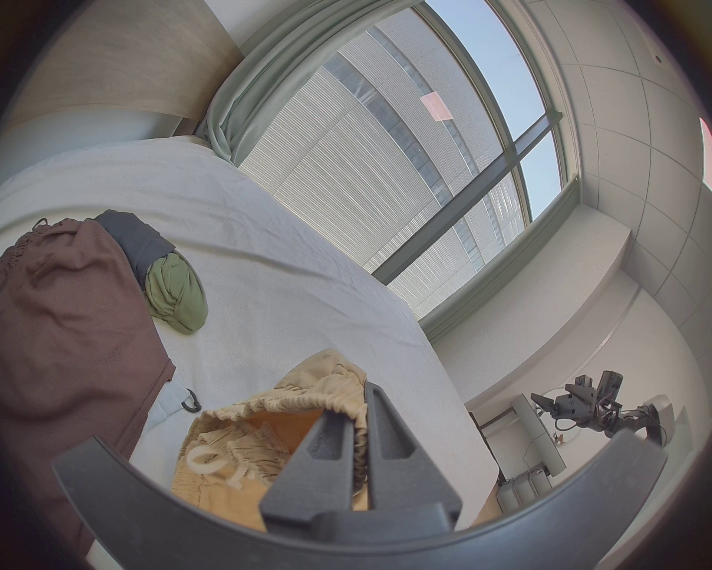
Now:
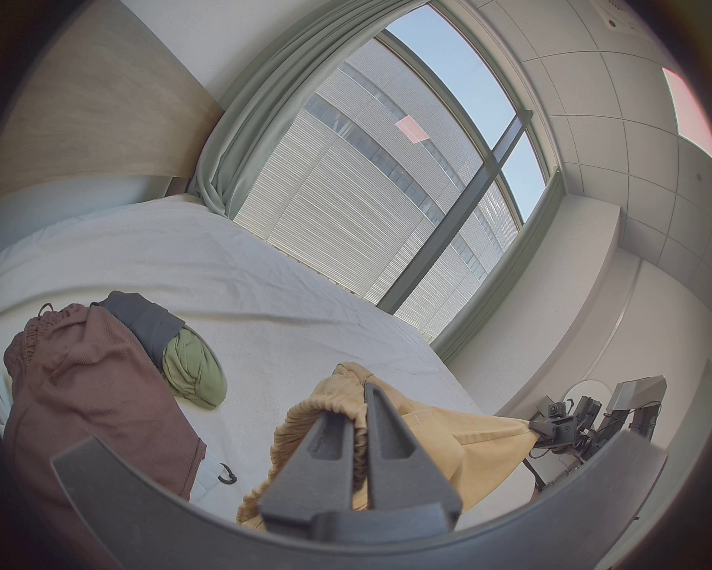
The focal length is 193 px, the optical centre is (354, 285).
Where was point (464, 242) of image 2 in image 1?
[469, 231]
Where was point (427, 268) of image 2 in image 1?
[428, 245]
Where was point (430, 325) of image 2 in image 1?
[421, 307]
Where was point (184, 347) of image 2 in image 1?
[170, 268]
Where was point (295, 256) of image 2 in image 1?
[297, 211]
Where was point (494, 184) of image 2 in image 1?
[510, 177]
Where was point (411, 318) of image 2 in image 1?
[404, 297]
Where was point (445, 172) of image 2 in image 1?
[463, 157]
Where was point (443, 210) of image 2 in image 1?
[453, 194]
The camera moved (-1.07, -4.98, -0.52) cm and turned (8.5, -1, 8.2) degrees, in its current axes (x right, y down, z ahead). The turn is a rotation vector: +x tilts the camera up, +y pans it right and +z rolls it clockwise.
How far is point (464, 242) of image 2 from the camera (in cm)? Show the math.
Same point in image 1: (469, 231)
Lens distortion: too large to triangulate
Depth ≈ 155.5 cm
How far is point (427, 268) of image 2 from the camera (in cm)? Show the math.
Same point in image 1: (428, 245)
Lens distortion: small
With the camera's turn undone = (428, 245) rotated by (-8.5, 1, -8.2) degrees = (426, 264)
Shift in y = 264 - 268 = -4 px, too small to triangulate
Depth ≈ 149.1 cm
